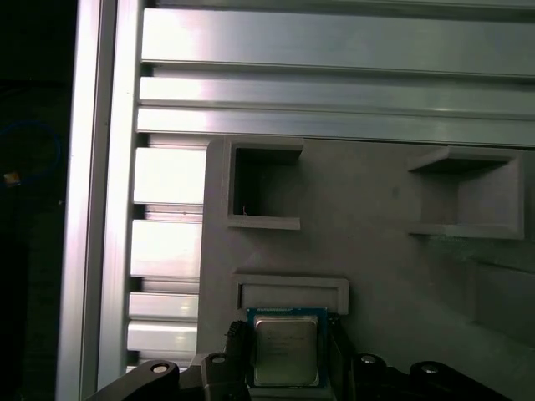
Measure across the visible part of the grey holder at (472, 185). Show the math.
Real span ~ 3.7 cm
Edges: (465, 147), (465, 236)
Span in the image = 236 - 147 = 89 px
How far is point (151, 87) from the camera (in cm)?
18.0
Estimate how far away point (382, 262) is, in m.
0.170
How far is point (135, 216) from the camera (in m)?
0.180
